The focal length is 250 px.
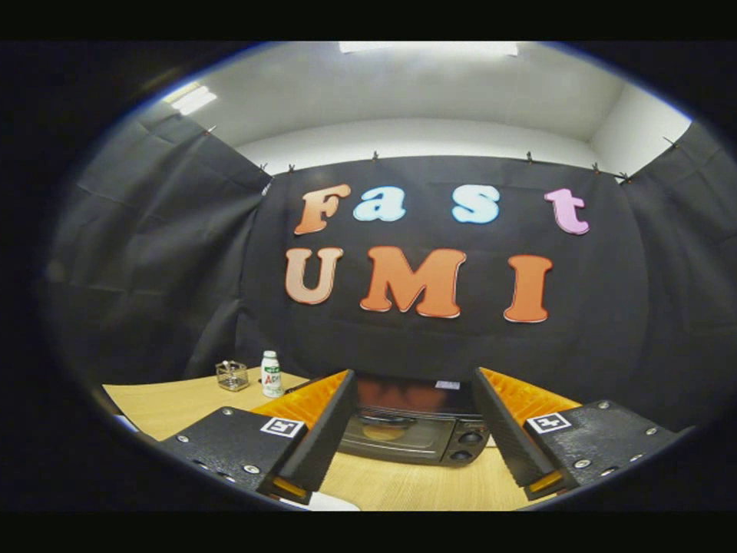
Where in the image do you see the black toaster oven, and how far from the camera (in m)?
[411,431], 0.347 m

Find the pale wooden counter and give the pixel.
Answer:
(407,479)

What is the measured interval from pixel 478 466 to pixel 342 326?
74.2cm

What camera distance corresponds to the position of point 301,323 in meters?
1.036

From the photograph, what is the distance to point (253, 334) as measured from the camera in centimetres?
113.2

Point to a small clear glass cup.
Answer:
(231, 376)

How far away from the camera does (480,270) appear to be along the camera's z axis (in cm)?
81.3

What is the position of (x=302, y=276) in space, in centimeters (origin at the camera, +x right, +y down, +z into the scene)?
(-29.3, 0.0, 107.6)

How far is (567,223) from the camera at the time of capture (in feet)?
2.378

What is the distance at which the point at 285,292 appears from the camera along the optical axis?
1.096 m

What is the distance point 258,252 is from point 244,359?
24.92 inches

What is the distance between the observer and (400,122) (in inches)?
65.95

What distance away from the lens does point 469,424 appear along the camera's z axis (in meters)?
0.320

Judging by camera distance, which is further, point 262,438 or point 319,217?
point 319,217

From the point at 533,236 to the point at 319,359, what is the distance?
1006 mm

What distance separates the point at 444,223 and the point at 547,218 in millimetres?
411

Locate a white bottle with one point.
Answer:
[270, 373]

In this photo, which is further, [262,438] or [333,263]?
[333,263]

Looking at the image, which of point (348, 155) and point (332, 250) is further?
point (348, 155)

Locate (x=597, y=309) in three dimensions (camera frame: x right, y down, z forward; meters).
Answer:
(0.814, 0.132, 0.616)

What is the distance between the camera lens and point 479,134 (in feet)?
4.853
